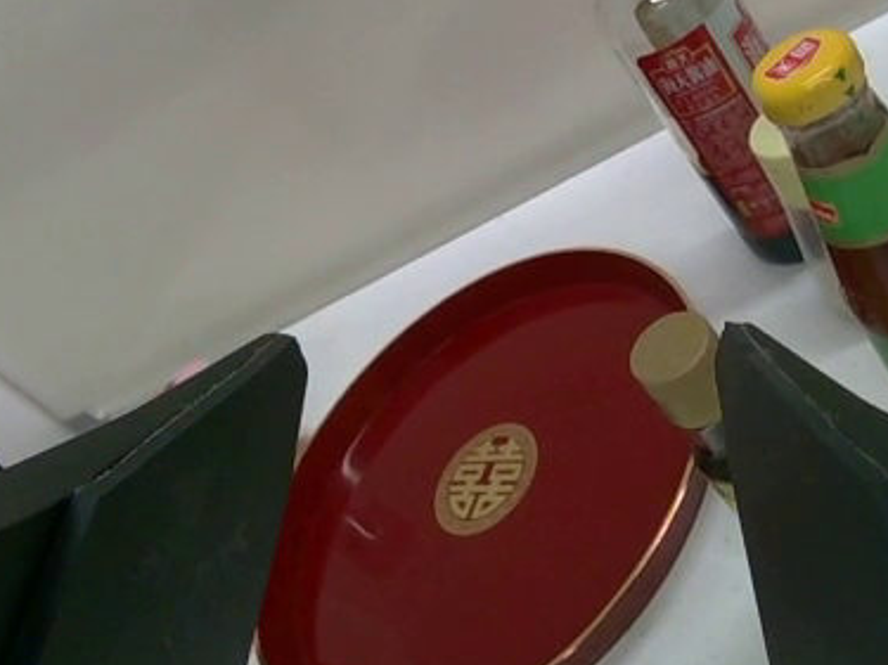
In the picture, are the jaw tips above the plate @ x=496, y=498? yes
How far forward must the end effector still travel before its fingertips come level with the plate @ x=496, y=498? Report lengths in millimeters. about 132 millimeters
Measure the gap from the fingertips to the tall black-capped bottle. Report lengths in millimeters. about 300 millimeters
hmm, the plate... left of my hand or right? left
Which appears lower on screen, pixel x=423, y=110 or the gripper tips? the gripper tips
